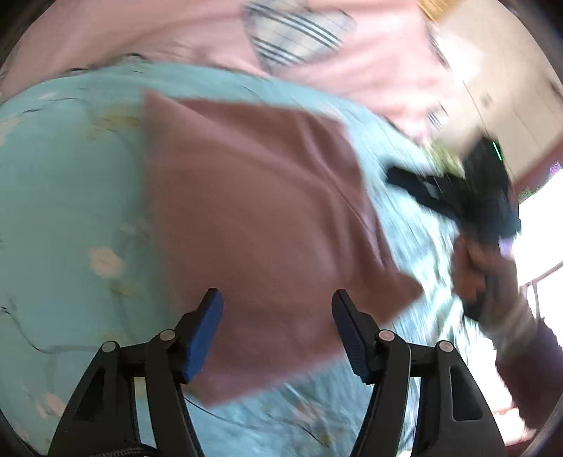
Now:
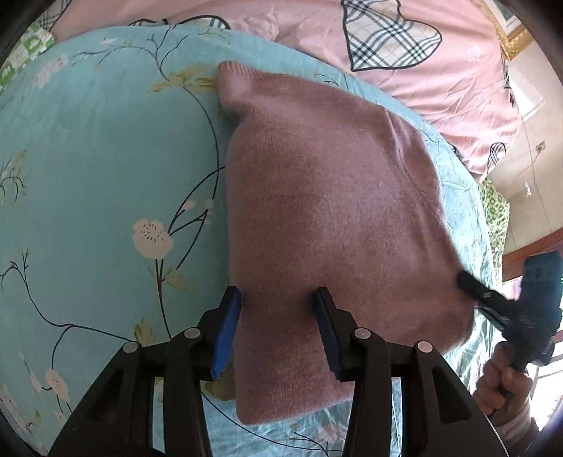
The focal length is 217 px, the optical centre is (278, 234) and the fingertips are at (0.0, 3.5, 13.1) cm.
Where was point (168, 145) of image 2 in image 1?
[107, 183]
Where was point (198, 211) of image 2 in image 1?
[139, 234]
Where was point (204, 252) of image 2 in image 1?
[152, 267]
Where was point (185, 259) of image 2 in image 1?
[138, 275]
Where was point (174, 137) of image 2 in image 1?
[112, 175]
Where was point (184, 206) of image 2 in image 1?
[126, 231]
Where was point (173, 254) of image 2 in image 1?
[126, 272]
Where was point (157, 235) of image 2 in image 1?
[109, 259]
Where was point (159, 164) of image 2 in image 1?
[102, 200]
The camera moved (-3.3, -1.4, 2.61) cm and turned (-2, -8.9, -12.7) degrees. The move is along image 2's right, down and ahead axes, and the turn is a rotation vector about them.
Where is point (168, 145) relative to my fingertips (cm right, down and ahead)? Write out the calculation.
In image 1: (107, 183)
Lens distortion: too large to triangulate
Depth by eye ≈ 15.6 cm
Right of the camera ≈ -9.4 cm
Down from the camera ≈ -7.6 cm
From the fingertips = (right, down, depth) − fingertips = (-9.4, -7.6, 15.6) − (0.0, 3.5, 13.1) = (-9.4, -11.1, 2.5) cm
Is that point where the fingertips would close? no
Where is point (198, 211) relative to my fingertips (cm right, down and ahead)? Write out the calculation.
In image 1: (139, 234)
Lens distortion: too large to triangulate
Depth by eye ≈ 15.7 cm
Right of the camera ≈ -6.1 cm
Down from the camera ≈ -1.7 cm
From the fingertips = (right, down, depth) − fingertips = (-6.1, -1.7, 15.7) − (0.0, 3.5, 13.1) = (-6.1, -5.2, 2.6) cm
Is that point where the fingertips would close? no
